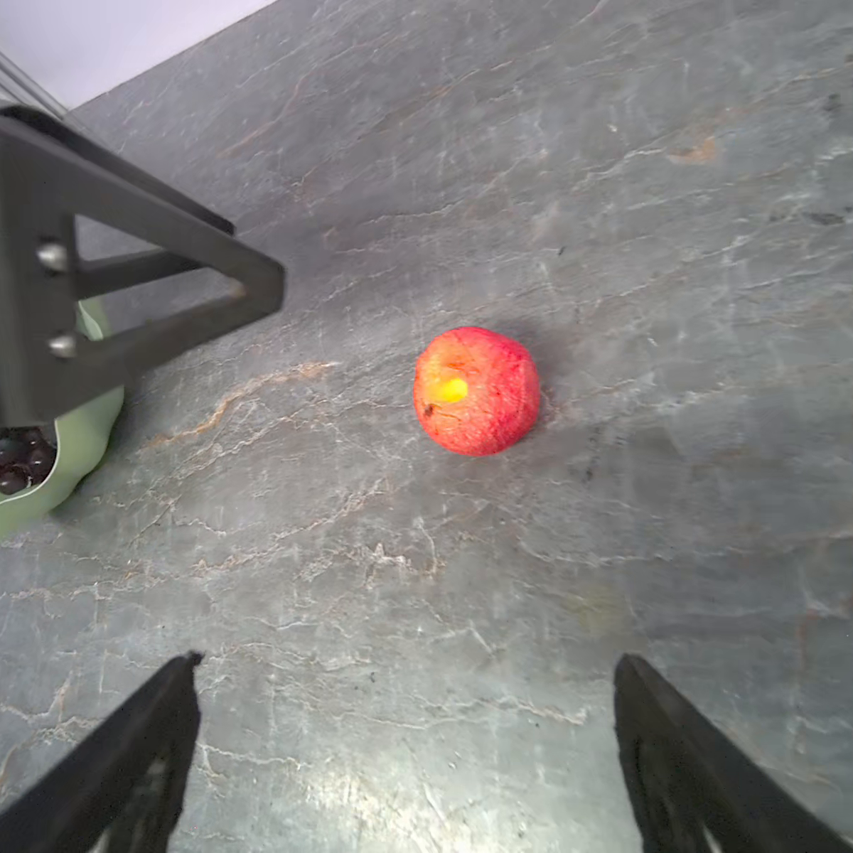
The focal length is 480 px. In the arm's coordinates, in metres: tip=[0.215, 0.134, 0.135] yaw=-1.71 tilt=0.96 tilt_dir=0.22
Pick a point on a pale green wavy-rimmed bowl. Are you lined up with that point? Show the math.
Pale green wavy-rimmed bowl: pixel (10, 514)
Where the gripper would land if it went straight down: (537, 655)
Gap right in the picture ≈ -0.321 m
Gap up in the picture ≈ 0.077 m
Picture right, in the arm's axes = (cos(yaw), sin(yaw)) = (cos(-1.71), sin(-1.71)) = (-0.139, -0.990)
Picture up, in the arm's axes = (-sin(yaw), cos(yaw)) = (0.990, -0.139)
Move = gap right × picture right + gap up × picture up = -0.321 × (-0.139, -0.990) + 0.077 × (0.990, -0.139) = (0.121, 0.307) m
New position = tip + move = (0.215, 0.134) + (0.121, 0.307) = (0.336, 0.441) m
Length of the move = √(0.121² + 0.307²) = 0.330 m
Lined up (within 0.02 m)? 0.330 ≥ 0.02, so no
